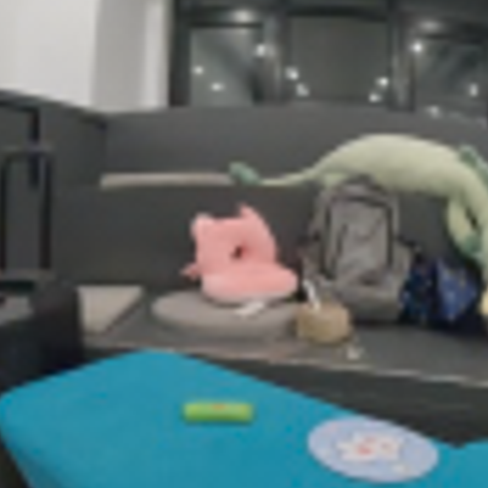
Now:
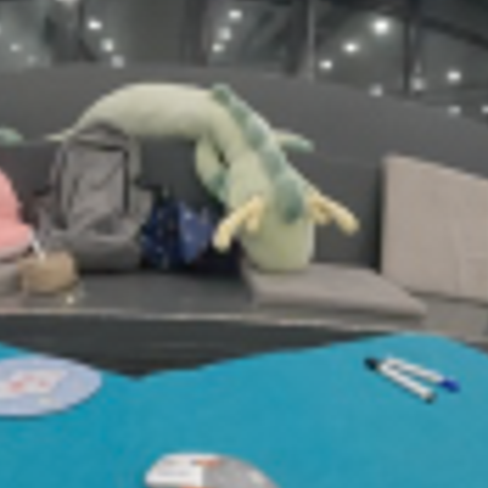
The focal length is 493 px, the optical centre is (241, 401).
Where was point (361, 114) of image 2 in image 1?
out of view
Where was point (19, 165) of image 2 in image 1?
[271, 208]
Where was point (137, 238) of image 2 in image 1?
[401, 294]
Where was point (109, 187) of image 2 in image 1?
[373, 242]
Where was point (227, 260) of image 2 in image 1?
[480, 322]
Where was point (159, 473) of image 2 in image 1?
out of view
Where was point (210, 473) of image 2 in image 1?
out of view
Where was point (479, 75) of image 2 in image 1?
out of view
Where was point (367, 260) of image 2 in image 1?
out of view
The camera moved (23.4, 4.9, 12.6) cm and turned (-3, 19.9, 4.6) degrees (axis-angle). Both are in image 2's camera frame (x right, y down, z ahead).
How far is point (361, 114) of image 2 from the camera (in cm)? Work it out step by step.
Match in image 1: out of view, so can't triangulate
Estimated depth ≈ 188.4 cm
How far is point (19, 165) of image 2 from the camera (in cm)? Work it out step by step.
Match in image 1: (271, 208)
Lens distortion: too large to triangulate
Estimated depth ≈ 129.6 cm
